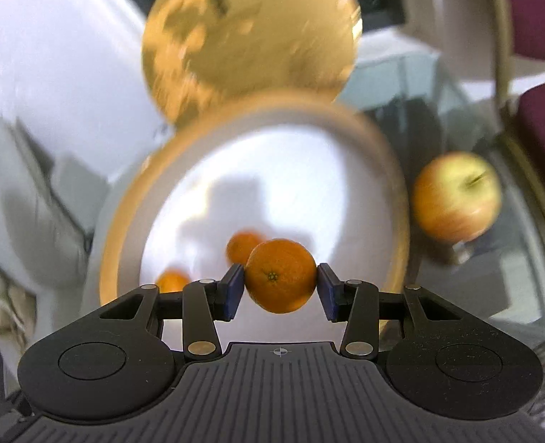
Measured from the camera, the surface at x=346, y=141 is 11.4 inches away.
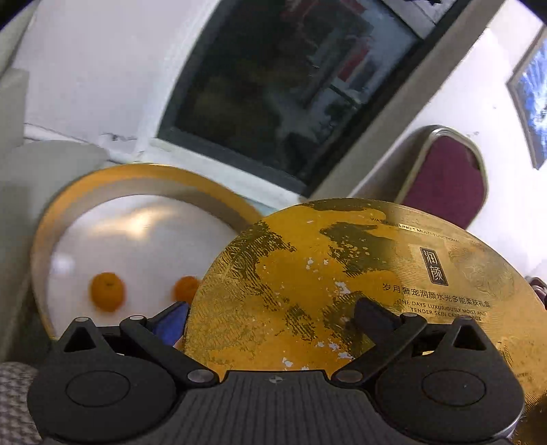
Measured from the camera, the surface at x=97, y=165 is 14.9 inches away.
